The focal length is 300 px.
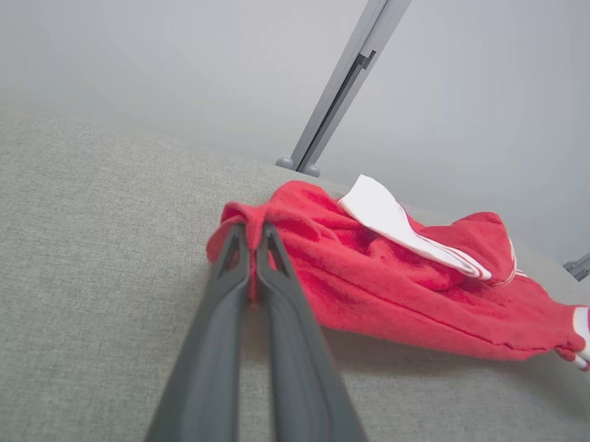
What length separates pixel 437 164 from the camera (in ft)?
2.484

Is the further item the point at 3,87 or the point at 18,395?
the point at 3,87

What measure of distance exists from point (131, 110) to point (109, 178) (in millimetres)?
417

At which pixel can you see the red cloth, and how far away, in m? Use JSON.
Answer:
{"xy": [359, 271], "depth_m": 0.180}

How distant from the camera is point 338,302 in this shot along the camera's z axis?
178 mm

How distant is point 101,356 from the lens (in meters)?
0.139

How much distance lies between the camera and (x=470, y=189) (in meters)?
0.823

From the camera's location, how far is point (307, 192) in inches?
11.28

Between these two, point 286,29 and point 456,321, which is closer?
point 456,321

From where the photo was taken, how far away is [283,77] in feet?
1.866

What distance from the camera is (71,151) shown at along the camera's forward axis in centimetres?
23.9

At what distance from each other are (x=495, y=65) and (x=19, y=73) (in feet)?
2.988

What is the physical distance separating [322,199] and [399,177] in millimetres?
540

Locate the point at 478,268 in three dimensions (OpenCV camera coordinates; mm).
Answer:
(164, 43, 289)

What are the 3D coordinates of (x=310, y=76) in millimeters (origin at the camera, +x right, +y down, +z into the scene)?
(30, -278, 576)

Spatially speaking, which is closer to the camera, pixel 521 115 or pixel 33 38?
pixel 33 38

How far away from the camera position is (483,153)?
29.67 inches

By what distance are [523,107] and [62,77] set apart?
0.944 m
